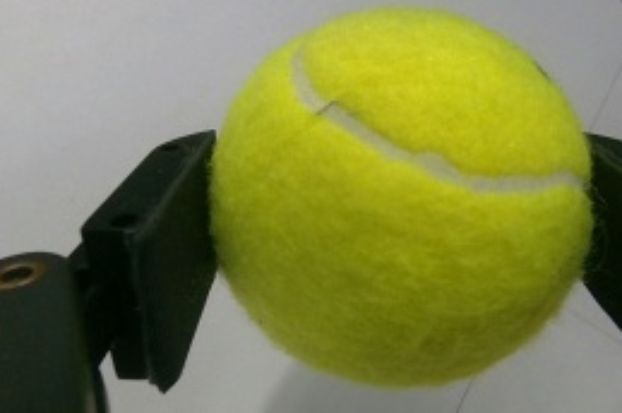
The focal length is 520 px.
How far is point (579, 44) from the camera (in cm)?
32.0
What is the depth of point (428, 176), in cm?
7.5
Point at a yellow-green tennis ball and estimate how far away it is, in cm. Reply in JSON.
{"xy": [399, 162], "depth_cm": 7.5}
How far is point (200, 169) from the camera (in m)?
0.10
